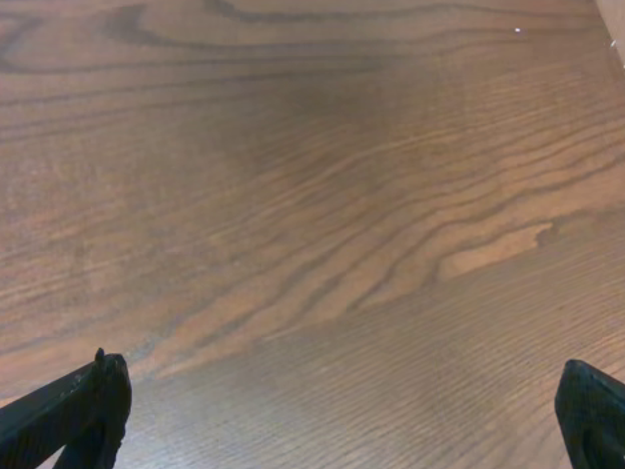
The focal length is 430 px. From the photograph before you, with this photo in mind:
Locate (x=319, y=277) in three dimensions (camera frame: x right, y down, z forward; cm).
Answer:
(0.6, 3.3, 33.6)

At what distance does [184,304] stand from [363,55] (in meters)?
0.260

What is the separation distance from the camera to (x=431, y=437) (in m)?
0.323

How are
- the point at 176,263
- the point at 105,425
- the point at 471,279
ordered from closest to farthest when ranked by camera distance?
1. the point at 105,425
2. the point at 176,263
3. the point at 471,279

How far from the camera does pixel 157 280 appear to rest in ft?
1.052

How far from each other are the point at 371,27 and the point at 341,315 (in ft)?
0.855

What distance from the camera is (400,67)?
15.24 inches

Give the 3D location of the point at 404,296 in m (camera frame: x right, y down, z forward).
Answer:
(0.074, 0.050, 0.342)

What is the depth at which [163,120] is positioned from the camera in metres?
0.346

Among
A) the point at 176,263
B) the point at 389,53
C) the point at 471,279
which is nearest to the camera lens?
the point at 176,263

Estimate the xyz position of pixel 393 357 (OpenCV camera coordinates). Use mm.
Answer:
(64, 95, 331)

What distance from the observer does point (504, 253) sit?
0.363 m

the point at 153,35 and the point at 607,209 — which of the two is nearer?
the point at 153,35

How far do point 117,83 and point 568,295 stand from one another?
16.32 inches

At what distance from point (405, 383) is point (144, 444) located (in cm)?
18.9

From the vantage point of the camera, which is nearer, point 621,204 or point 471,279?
point 471,279

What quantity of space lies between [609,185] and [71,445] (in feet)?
1.519

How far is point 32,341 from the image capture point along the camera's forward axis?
30.2 cm

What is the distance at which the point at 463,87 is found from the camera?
1.289 feet

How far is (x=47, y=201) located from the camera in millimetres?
322

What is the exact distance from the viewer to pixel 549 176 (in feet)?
1.270

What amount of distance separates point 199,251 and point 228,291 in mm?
37

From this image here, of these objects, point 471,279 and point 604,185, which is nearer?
point 471,279
